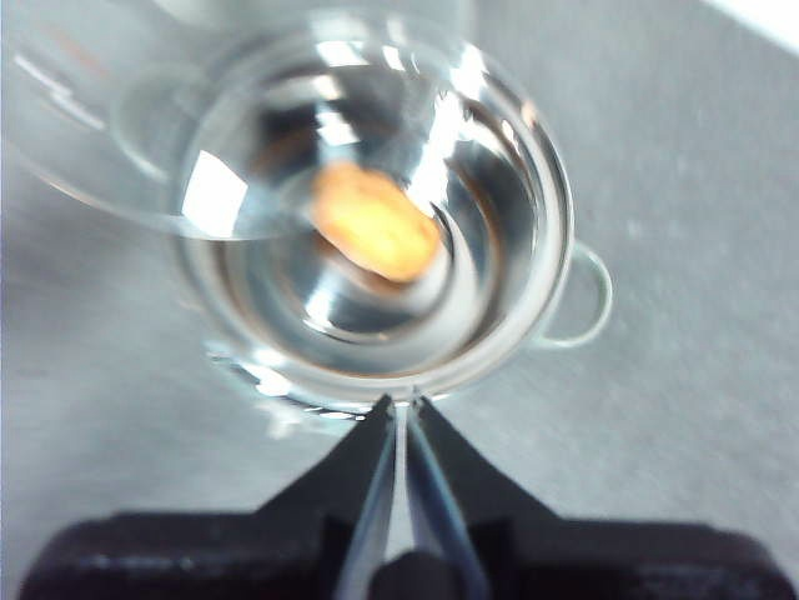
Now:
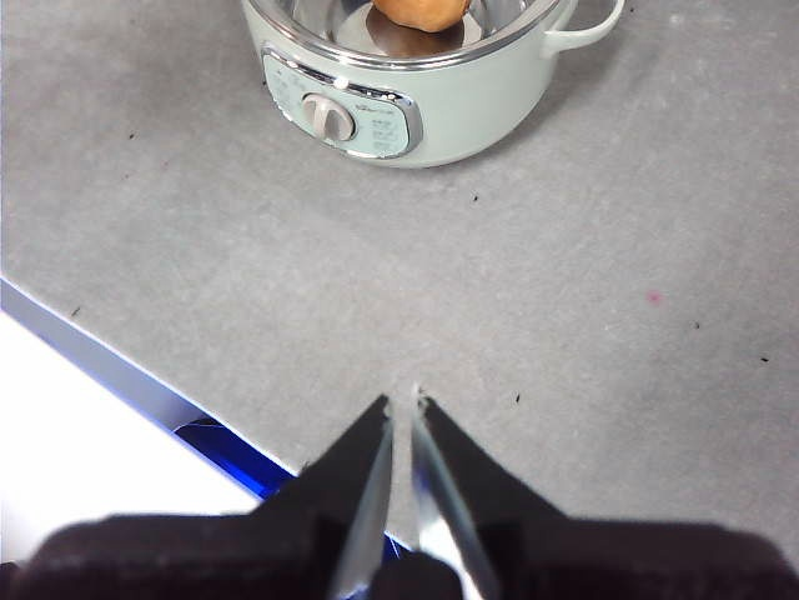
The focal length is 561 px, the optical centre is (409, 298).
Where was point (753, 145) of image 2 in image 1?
[712, 371]
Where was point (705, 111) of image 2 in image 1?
[668, 334]
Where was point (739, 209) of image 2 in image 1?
[701, 444]
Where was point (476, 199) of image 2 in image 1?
hidden
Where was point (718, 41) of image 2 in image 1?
[678, 253]
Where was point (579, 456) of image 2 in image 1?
out of view
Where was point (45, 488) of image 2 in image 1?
out of view
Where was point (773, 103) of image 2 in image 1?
[730, 323]
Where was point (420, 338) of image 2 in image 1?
out of view
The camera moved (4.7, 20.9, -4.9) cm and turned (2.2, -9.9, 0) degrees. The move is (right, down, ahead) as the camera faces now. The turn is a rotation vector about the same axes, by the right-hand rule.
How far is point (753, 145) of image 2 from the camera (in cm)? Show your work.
Same point in image 1: (712, 371)
Lens distortion: small
Corrected for the turn = (712, 371) rotated by (-2.2, 9.9, 0) degrees = (854, 403)
Disparity in y = 403 - 145 = 258 px
Pixels from centre = 403 - 298 = 105 px
Depth = (focal length × move down - pixels from centre × move ahead) / disparity = (561 × 20.9 - 105 × (-4.9)) / 258 = (11724.9 - (-514.5)) / 258 = 12239.4 / 258 = 47.4 cm
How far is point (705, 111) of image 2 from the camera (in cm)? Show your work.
Same point in image 1: (668, 334)
Lens distortion: small
Corrected for the turn = (668, 334) rotated by (-2.2, 9.9, 0) degrees = (798, 361)
Disparity in y = 361 - 111 = 250 px
Pixels from centre = 361 - 298 = 63 px
Depth = (focal length × move down - pixels from centre × move ahead) / disparity = (561 × 20.9 - 63 × (-4.9)) / 250 = (11724.9 - (-308.7)) / 250 = 12033.6 / 250 = 48.1 cm
